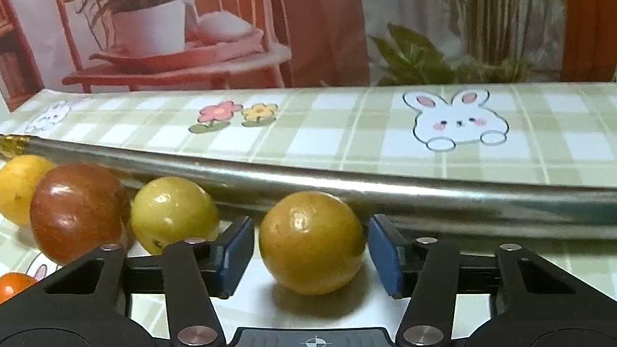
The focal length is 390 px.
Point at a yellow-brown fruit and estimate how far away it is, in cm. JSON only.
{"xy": [311, 242], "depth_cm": 15.2}
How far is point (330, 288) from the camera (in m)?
0.158
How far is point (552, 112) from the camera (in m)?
0.260
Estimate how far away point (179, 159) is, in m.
0.233
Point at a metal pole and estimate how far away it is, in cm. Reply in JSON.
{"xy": [432, 185], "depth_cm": 18.0}
